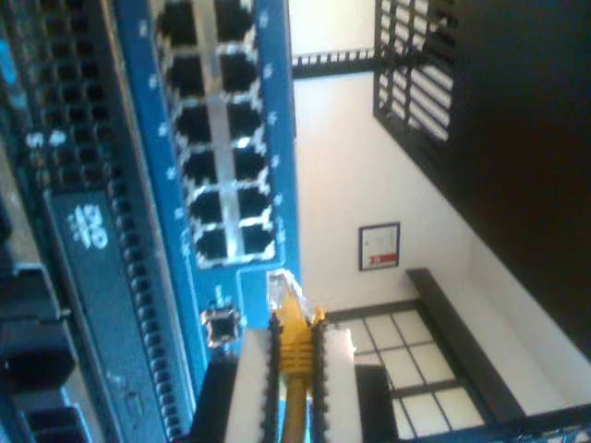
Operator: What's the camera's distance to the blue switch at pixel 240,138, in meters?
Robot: 0.168 m
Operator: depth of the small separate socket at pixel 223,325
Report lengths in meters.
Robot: 0.201 m
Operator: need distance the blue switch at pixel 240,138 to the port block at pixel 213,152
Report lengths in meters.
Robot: 0.009 m
